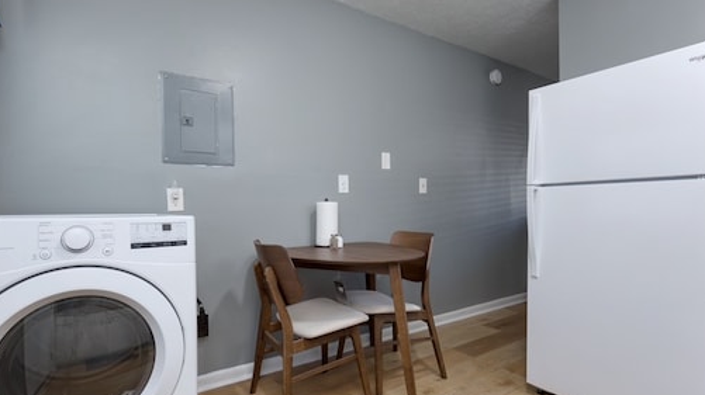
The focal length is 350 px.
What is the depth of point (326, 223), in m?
2.033
